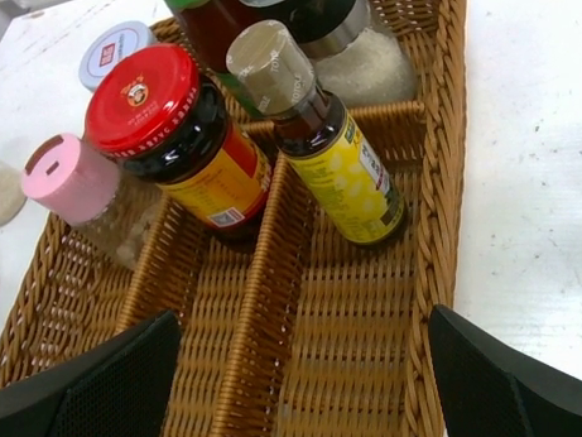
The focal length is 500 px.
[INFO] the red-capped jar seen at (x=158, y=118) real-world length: 10.7 cm
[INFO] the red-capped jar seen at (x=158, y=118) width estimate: 5.6 cm
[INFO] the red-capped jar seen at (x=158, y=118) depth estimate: 23.1 cm
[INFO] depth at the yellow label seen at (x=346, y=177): 24.4 cm
